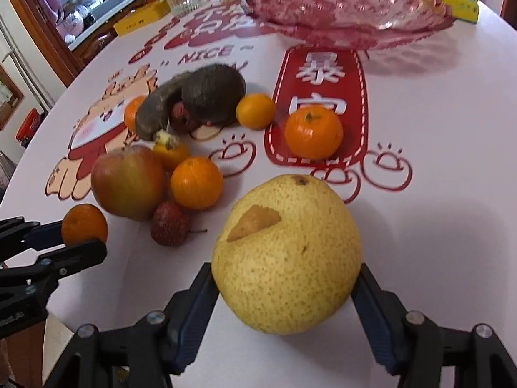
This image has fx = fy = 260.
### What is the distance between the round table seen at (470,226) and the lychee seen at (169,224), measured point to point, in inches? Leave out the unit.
8.8

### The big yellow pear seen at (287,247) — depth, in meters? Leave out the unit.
0.091

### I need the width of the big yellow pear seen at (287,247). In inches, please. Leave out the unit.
2.5

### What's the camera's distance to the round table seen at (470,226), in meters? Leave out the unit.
0.155

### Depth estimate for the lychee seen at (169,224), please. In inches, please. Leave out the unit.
6.6

